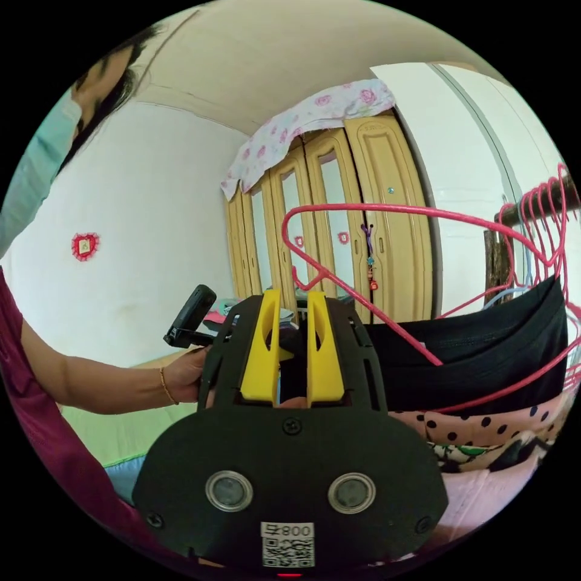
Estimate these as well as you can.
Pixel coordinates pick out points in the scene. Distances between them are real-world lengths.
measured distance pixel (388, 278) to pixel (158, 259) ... 240 cm
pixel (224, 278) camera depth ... 232 cm
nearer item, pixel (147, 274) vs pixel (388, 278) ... pixel (388, 278)
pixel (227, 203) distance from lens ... 210 cm
